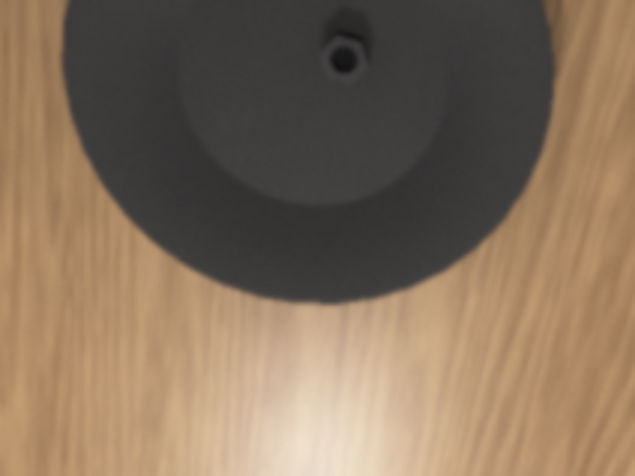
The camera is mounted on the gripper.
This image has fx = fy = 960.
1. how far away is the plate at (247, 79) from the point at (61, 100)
7.5 centimetres.
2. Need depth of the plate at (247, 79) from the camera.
37.1 centimetres.
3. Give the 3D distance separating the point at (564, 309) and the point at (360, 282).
8.9 centimetres.
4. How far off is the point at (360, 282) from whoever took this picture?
39.1 centimetres.
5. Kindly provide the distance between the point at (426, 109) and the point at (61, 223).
15.9 centimetres.
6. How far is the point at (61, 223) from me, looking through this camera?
41.1 centimetres.
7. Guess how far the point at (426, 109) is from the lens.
36.8 centimetres.
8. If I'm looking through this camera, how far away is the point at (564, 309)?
40.3 centimetres.
